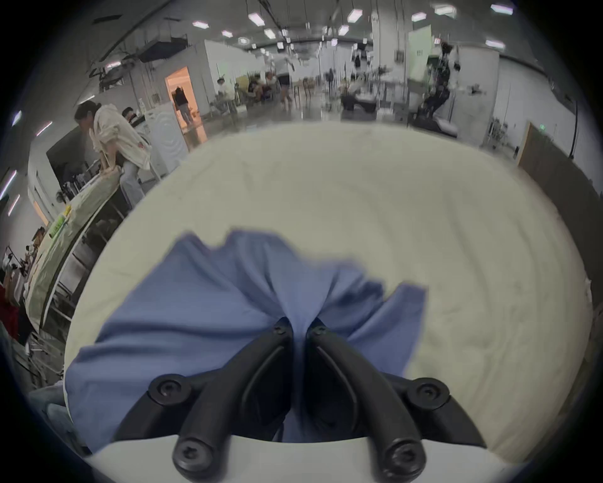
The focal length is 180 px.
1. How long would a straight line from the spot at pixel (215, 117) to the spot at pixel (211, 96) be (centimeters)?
101.2
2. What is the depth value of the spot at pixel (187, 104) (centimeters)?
452.8
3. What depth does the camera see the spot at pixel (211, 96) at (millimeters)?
4307
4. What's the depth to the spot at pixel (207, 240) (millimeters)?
246
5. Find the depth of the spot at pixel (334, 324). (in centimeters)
12.9
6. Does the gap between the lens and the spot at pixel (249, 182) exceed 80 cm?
No.
